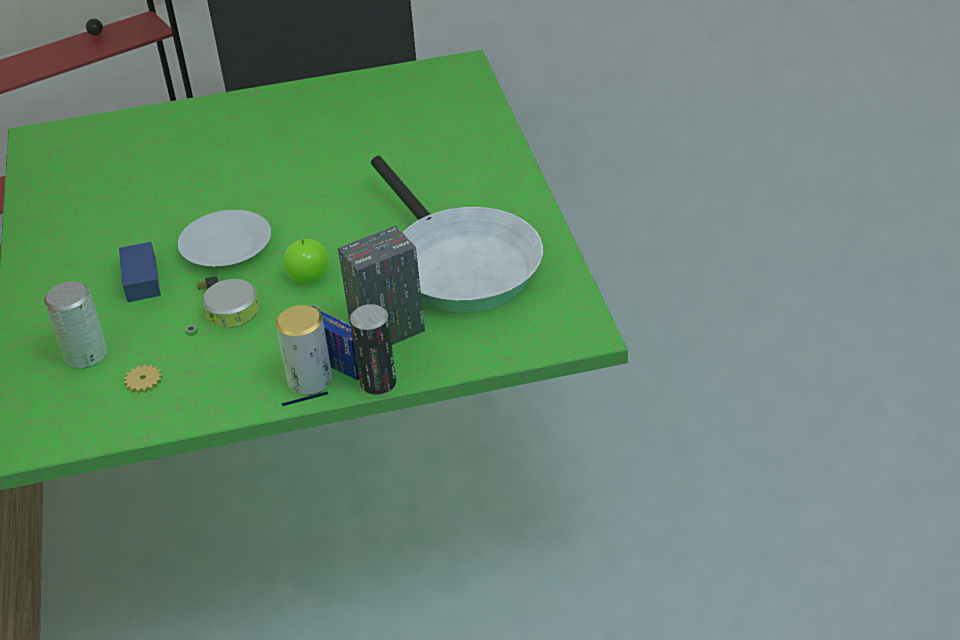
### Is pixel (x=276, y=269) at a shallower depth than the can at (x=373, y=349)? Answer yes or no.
No.

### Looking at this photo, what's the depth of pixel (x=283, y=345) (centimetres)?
191 centimeters.

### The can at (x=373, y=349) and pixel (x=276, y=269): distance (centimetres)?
37 centimeters.

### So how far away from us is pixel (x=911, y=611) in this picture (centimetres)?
236 centimeters.

